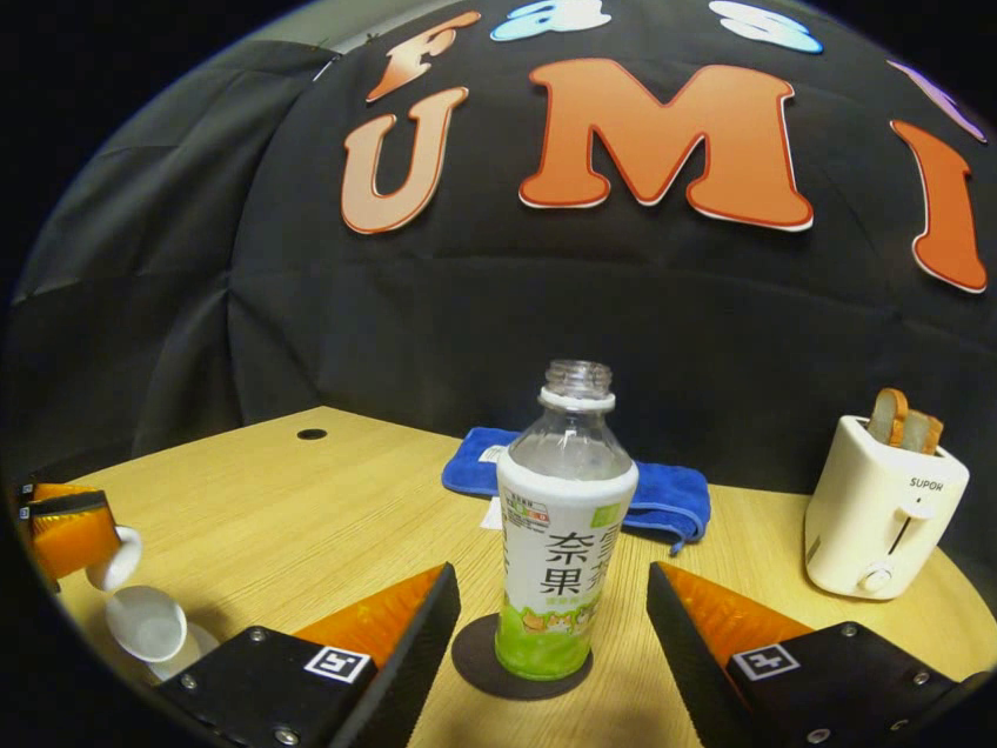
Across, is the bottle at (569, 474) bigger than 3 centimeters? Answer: Yes.
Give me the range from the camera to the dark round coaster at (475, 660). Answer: 19 centimeters.
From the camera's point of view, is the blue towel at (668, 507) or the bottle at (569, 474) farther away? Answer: The blue towel.
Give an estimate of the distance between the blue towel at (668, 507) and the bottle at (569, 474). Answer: 27 centimeters.
